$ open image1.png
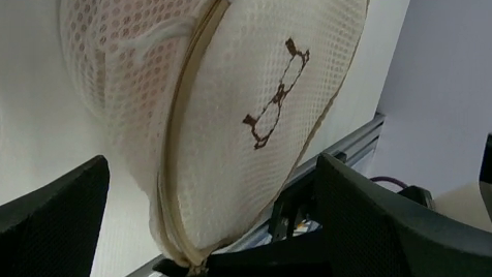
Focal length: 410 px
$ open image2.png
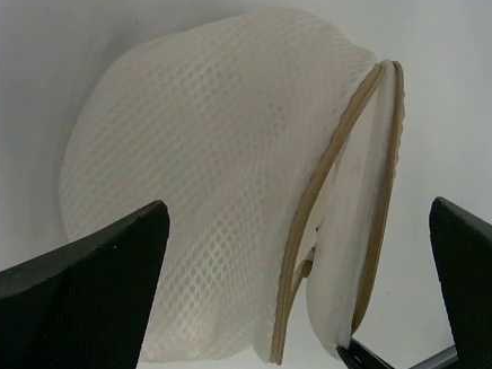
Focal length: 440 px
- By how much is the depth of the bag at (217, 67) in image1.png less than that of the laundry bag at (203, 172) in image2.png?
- 66 millimeters
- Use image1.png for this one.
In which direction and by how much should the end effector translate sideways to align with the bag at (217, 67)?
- right: 3 millimeters
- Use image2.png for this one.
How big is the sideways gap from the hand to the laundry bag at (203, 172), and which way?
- left: 43 millimeters
